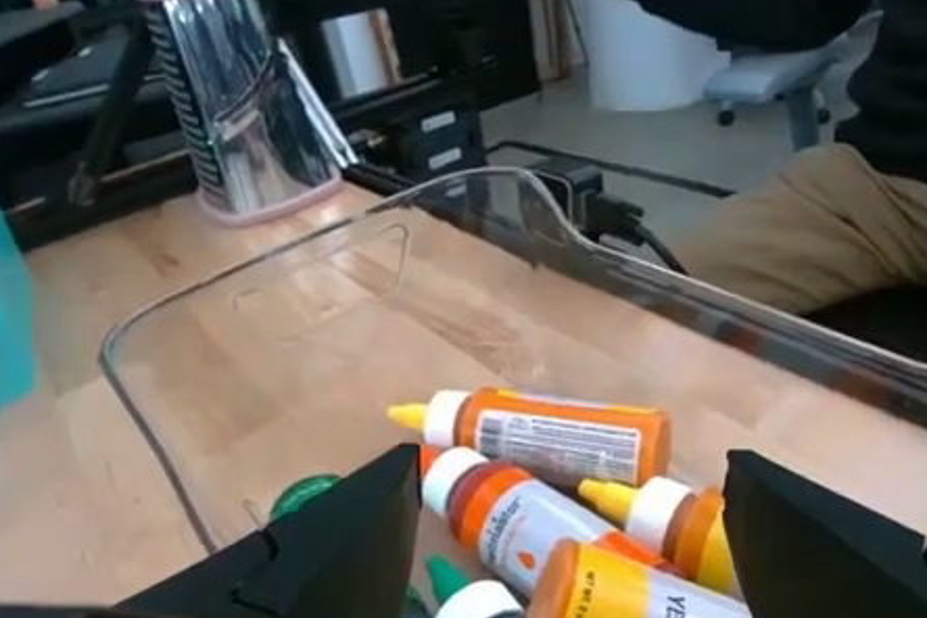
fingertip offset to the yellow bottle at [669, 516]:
4.5 cm to the right, then 7.3 cm down, then 10.2 cm forward.
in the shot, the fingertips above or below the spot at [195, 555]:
Above.
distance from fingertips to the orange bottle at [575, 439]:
15.4 cm.
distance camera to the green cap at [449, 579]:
24.0 cm.
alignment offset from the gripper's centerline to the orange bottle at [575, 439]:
1.6 cm to the right, then 6.3 cm down.
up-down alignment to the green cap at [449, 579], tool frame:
10.0 cm down.
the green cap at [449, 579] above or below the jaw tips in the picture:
Below.
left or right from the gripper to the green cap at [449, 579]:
Left.
